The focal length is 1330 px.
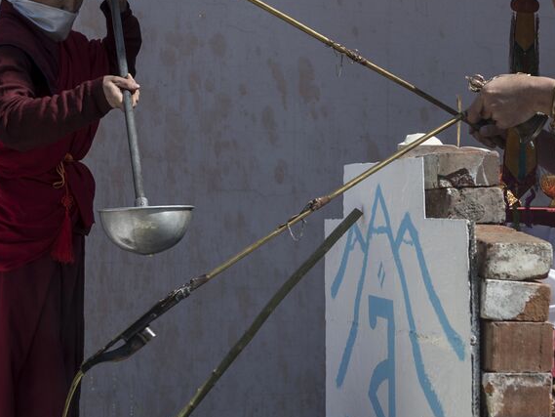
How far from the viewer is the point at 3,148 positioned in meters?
4.21

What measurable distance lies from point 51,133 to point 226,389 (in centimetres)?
210

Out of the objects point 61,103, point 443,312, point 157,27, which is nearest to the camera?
point 443,312

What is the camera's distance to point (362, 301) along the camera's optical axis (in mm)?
3700

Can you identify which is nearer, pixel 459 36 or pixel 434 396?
pixel 434 396

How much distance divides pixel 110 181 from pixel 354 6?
1296 millimetres

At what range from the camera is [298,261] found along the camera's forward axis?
5733 millimetres

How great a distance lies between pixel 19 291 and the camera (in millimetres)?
4271

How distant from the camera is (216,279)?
5683 mm

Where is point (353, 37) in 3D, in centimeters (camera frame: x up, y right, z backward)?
(74, 33, -577)

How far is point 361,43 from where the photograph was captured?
19.0 ft

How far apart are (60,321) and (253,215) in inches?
58.9

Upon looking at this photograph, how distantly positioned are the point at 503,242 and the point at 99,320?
3098 millimetres

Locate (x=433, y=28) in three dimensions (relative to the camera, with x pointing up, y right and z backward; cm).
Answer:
(80, 69, -584)

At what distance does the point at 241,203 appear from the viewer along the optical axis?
5698 mm

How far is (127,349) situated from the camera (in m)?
3.19

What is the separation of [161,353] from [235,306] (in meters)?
0.36

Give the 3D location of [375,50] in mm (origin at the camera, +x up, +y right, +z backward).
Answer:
(691, 426, -5785)

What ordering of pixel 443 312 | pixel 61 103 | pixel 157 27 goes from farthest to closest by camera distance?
pixel 157 27 > pixel 61 103 > pixel 443 312

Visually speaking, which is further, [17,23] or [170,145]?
[170,145]

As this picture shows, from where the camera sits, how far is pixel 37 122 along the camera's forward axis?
3.91 meters

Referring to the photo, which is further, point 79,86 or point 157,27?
point 157,27

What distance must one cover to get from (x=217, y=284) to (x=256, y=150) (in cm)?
59
